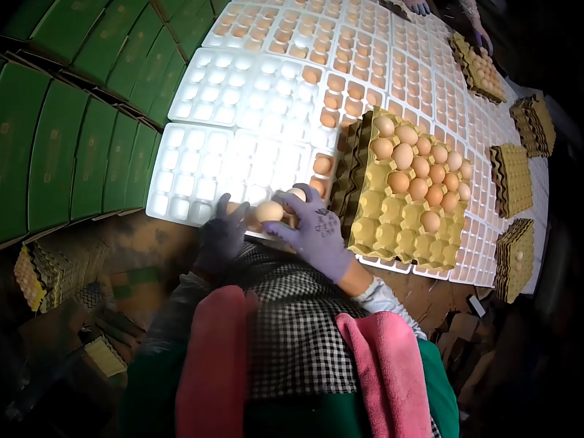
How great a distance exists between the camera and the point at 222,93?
1.590 feet

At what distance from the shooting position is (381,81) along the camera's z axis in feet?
1.849

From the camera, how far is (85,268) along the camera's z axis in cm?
93.5

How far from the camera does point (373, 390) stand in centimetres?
16.0

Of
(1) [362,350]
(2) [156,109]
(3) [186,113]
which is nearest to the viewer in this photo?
(1) [362,350]

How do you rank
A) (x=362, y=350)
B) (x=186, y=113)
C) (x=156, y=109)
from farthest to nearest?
1. (x=186, y=113)
2. (x=156, y=109)
3. (x=362, y=350)

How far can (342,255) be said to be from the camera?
1.057 feet

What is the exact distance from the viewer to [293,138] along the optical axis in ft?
1.868

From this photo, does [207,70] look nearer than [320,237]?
No

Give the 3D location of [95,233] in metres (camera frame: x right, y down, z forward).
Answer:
(-1.366, 0.087, 1.119)

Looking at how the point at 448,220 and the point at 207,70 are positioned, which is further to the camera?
the point at 207,70

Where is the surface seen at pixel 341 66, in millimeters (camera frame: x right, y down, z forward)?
(154, -454, 541)

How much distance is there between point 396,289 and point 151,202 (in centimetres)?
171.4

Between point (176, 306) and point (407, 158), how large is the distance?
0.489 metres

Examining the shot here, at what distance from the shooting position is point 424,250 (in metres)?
0.411

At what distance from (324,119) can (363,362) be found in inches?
21.21

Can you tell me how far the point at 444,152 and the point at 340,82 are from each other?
1.109 ft

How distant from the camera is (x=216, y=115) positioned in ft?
1.593

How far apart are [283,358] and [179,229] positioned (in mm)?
1240

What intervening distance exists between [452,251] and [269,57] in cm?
66.9

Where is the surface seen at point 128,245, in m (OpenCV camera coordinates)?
(-1.133, 0.173, 1.249)

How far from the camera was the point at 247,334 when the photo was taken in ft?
0.761

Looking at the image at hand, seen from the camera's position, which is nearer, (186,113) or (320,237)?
(320,237)
